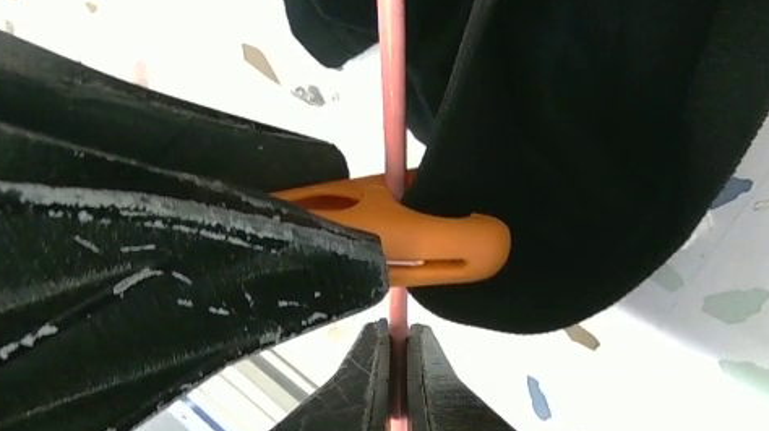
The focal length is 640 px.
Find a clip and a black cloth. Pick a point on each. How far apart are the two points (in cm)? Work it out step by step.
Clip: at (430, 251), depth: about 10.7 cm
Black cloth: at (610, 17), depth: about 11.7 cm
Offset in the image plane: about 5.5 cm
Depth offset = 11.7 - 10.7 = 1.0 cm
Total distance = sqrt(offset in the image plane^2 + depth offset^2) = sqrt(5.5^2 + 1.0^2) = 5.6 cm
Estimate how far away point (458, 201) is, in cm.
11.2
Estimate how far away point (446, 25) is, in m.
0.146
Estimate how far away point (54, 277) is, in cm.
7.2
